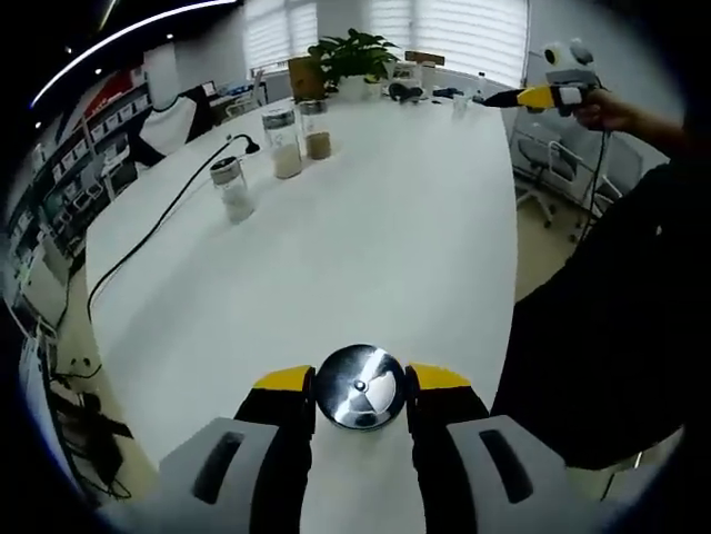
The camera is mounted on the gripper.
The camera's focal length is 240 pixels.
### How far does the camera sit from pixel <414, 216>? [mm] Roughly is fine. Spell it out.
three hundred twelve millimetres

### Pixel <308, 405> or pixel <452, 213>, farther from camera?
pixel <452, 213>

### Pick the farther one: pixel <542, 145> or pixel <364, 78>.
pixel <542, 145>

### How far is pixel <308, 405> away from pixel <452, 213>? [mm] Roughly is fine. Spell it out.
three hundred twelve millimetres

